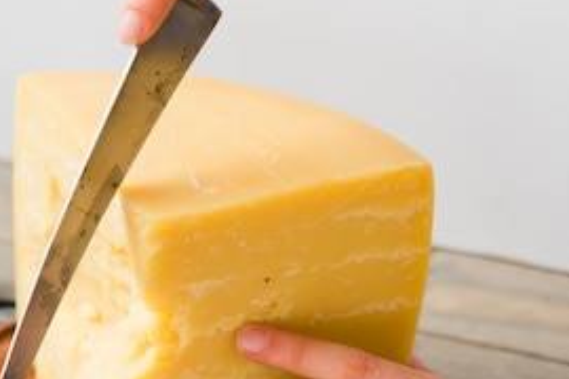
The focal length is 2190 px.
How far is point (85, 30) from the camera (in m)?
1.17
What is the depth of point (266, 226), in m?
0.85
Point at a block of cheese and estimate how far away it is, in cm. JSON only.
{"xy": [211, 262], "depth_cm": 84.5}
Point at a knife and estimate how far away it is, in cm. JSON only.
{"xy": [121, 146], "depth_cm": 82.8}
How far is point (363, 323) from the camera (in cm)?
89.6
